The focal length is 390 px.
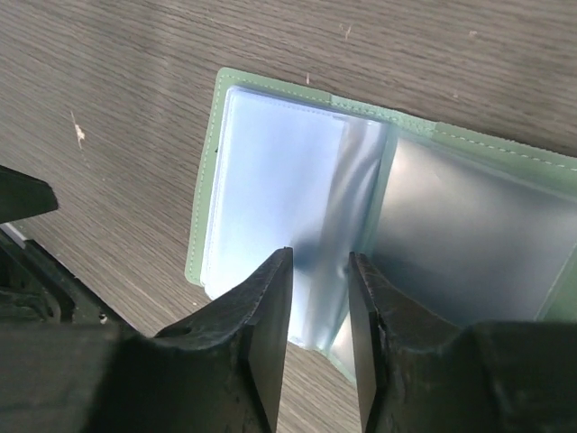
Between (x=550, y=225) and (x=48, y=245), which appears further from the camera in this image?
(x=48, y=245)

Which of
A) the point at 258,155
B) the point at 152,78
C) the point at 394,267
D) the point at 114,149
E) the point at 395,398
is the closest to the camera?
the point at 395,398

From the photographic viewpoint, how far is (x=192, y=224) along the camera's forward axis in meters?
0.203

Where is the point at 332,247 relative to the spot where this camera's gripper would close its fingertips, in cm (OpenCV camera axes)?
(0.5, -0.6, -0.3)

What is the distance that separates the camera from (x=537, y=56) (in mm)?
106

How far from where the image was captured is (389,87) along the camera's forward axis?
5.24 inches

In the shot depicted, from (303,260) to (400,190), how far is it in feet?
0.154

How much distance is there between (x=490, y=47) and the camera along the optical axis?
4.45 inches

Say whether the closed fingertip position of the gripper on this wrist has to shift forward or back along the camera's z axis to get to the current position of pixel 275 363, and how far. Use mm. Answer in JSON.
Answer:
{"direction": "back", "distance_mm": 34}

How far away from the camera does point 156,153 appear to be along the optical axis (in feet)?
0.692

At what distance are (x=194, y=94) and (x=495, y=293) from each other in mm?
154

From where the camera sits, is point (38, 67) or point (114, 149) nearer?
point (114, 149)

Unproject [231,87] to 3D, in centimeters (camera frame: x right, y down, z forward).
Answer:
(-2.4, -5.5, 17.0)

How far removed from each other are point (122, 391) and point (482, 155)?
0.379ft

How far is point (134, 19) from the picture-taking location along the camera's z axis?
0.204m

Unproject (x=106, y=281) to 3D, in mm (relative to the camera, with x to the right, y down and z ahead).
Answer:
(-115, 42, 260)

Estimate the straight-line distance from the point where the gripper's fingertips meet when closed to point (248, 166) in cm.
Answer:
4.8

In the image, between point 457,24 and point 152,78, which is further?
point 152,78

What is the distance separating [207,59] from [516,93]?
130 mm

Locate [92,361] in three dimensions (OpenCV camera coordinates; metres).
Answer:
(-0.016, 0.012, 0.034)

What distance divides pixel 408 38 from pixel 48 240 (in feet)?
0.925

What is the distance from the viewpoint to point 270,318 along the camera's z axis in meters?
0.102

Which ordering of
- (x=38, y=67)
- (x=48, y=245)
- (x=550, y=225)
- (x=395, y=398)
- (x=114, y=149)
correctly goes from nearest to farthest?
1. (x=395, y=398)
2. (x=550, y=225)
3. (x=114, y=149)
4. (x=38, y=67)
5. (x=48, y=245)

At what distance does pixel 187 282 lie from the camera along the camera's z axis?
214 mm

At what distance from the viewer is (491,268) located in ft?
0.381

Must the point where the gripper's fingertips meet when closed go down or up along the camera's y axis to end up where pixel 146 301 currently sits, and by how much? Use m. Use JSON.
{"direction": "down", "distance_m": 0.033}
